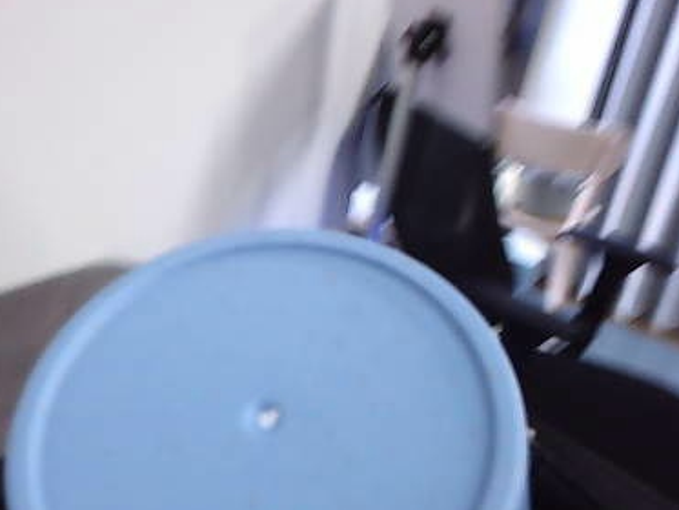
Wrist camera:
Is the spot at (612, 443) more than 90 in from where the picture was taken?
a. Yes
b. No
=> b. No
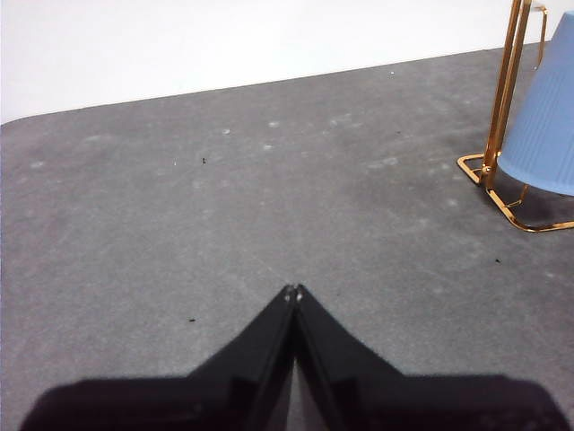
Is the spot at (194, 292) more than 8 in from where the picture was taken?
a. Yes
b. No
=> a. Yes
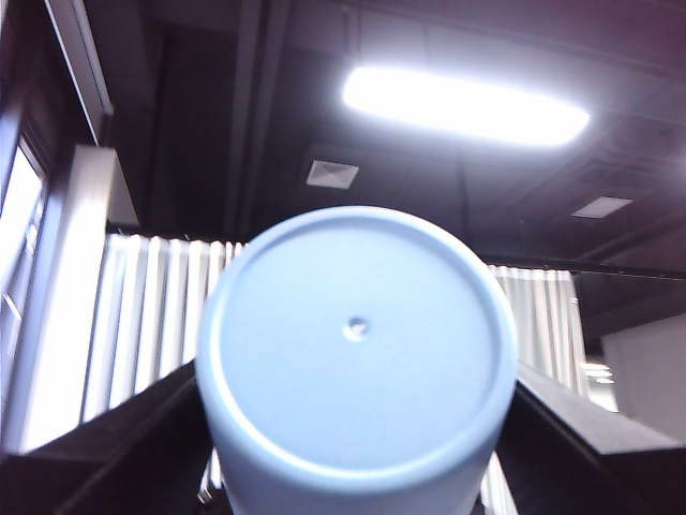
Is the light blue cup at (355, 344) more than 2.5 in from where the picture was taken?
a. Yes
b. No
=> a. Yes
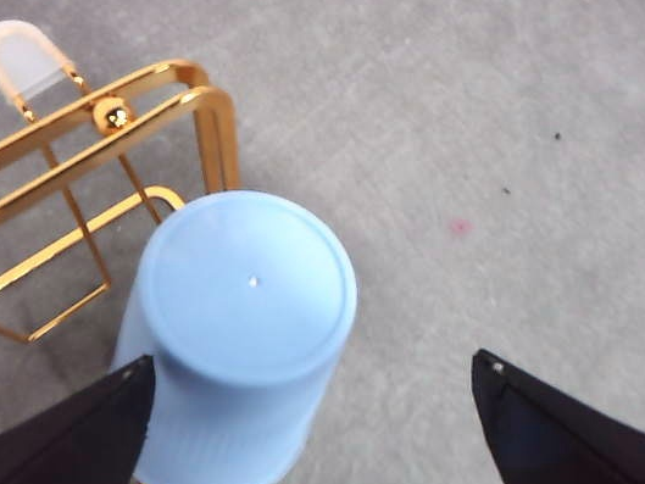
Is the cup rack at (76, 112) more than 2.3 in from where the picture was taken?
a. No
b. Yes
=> b. Yes
